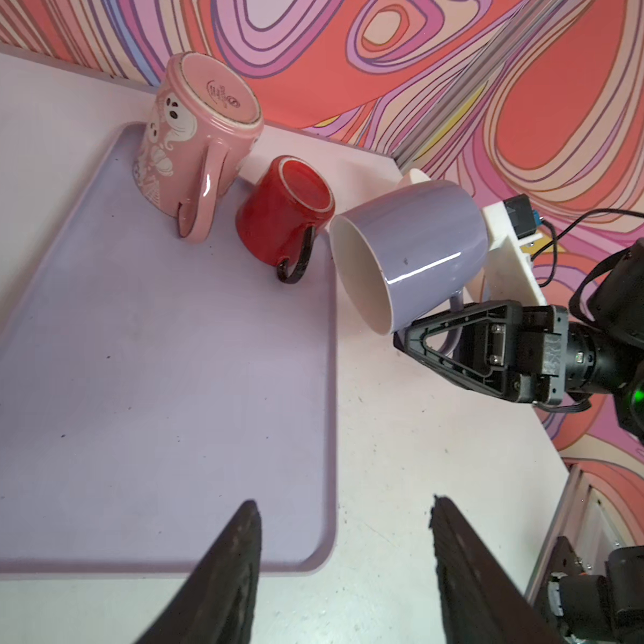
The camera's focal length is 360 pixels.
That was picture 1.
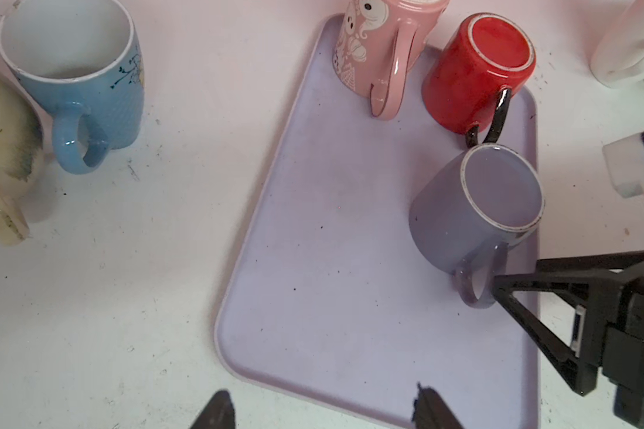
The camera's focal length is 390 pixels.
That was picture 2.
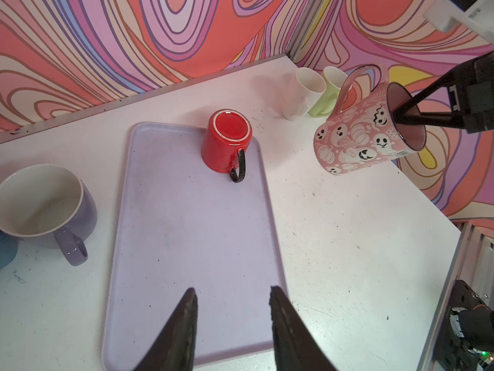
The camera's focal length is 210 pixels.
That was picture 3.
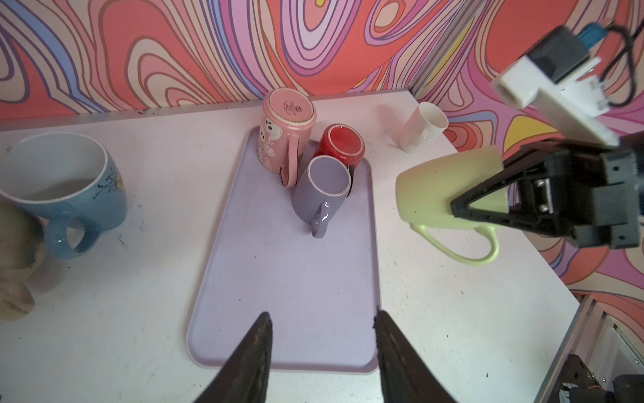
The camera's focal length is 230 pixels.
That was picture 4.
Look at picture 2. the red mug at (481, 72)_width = 7.0 cm
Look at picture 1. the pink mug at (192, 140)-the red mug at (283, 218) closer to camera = The pink mug
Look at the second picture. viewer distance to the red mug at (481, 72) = 37.2 cm
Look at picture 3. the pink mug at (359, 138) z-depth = 27.3 cm
